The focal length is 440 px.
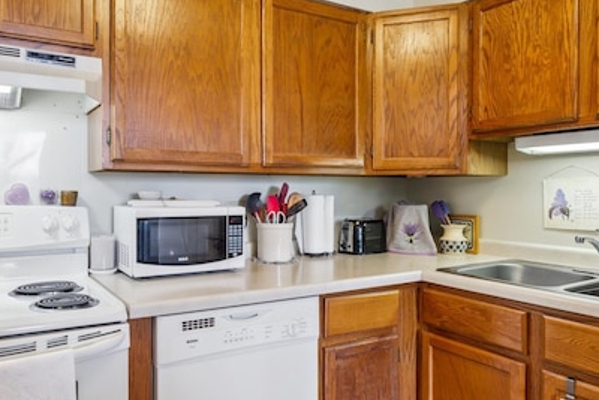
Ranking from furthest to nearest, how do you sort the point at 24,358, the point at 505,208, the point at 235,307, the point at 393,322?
the point at 505,208 > the point at 393,322 > the point at 235,307 > the point at 24,358

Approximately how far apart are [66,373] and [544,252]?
2.04m

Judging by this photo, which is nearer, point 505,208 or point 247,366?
point 247,366

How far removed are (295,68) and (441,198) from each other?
1190mm

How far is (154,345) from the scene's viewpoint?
1275mm

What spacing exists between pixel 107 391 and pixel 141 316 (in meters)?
0.22

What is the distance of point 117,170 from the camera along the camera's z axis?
157 centimetres

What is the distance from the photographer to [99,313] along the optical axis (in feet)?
3.79

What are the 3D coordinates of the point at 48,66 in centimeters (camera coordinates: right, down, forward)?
(-84, -44, 136)

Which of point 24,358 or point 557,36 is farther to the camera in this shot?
point 557,36

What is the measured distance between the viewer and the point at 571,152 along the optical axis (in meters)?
2.06

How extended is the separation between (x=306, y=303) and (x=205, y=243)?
454mm

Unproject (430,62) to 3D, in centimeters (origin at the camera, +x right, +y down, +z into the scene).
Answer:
(60, -65, 218)

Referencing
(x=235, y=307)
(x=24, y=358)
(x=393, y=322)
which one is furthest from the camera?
(x=393, y=322)

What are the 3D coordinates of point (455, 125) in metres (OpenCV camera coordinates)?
(0.70, -0.35, 2.16)

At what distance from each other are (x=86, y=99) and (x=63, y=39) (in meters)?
0.24

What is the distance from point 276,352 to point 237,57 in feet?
3.86

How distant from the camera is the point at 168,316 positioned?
4.24ft

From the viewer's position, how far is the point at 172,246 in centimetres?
162

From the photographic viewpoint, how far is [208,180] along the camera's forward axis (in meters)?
2.05

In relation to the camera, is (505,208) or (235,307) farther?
(505,208)

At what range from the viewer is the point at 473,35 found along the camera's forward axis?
2.15 meters

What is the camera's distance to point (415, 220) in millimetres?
2438
